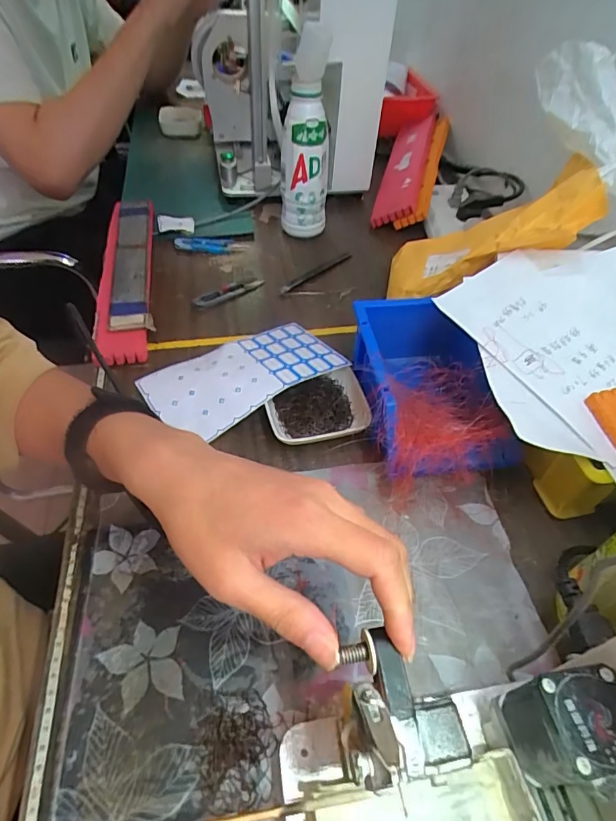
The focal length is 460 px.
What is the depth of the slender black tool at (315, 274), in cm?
64.2
